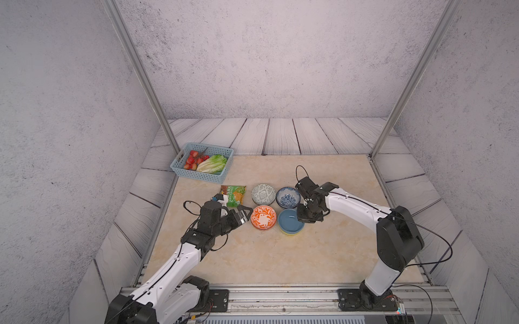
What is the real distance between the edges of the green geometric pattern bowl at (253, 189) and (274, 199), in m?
0.115
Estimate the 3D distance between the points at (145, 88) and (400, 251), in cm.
111.0
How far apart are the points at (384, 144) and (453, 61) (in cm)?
50.1
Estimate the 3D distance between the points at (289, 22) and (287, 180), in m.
0.705
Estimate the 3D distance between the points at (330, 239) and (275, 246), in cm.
24.7
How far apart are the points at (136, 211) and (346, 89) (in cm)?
108.1
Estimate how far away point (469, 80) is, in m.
0.676
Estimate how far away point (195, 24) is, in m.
0.770
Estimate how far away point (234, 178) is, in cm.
113.3
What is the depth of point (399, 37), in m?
0.803
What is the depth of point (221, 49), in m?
0.837
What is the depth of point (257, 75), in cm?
91.7
